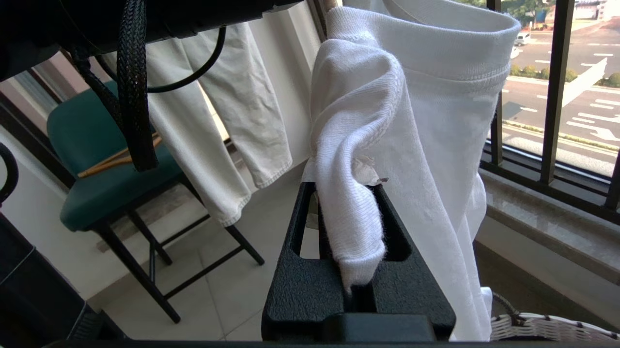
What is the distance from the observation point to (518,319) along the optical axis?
1.979 feet

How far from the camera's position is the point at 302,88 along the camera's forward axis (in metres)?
1.538

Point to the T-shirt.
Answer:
[426,120]
